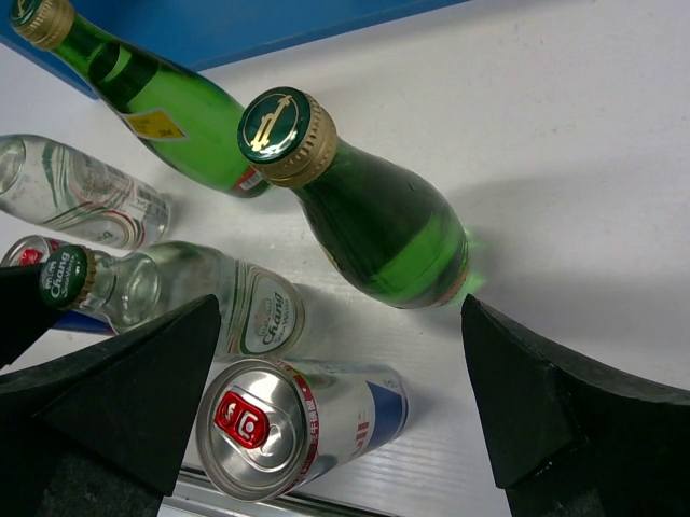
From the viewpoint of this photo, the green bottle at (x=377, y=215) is 0.161 metres away.
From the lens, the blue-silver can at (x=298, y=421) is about 0.156 metres away.
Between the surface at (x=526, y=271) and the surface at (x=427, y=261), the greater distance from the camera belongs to the surface at (x=526, y=271).
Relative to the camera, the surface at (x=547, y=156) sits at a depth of 0.273 metres.
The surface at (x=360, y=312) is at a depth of 0.297 metres.
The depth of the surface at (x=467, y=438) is 0.251 metres.
